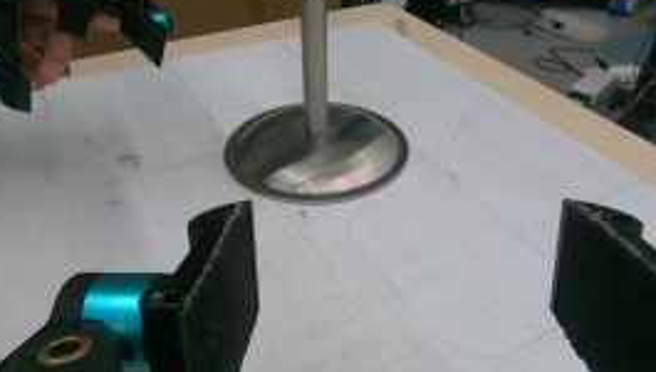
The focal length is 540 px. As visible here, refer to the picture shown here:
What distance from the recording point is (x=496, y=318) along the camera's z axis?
29.0 cm

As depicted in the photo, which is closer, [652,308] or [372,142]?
[652,308]

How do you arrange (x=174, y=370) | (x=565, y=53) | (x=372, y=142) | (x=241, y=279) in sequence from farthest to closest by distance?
(x=565, y=53), (x=372, y=142), (x=241, y=279), (x=174, y=370)

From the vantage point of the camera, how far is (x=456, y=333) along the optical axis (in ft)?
0.933

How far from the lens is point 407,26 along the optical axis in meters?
0.714

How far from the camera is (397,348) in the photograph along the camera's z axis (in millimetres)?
278

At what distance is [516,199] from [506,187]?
1.6 cm

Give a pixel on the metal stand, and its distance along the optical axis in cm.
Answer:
(318, 147), 42.6 cm

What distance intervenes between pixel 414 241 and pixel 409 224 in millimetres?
18

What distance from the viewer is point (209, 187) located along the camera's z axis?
15.81 inches

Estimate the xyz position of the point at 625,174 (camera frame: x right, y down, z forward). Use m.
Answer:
(0.226, -0.009, 0.400)

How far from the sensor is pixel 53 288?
322 millimetres

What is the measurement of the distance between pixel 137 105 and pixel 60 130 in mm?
69

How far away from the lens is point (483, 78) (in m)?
0.585

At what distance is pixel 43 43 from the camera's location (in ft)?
1.149

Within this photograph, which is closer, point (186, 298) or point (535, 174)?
point (186, 298)

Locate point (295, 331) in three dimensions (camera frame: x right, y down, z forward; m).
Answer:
(-0.017, 0.079, 0.290)

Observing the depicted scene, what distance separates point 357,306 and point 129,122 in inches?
11.29
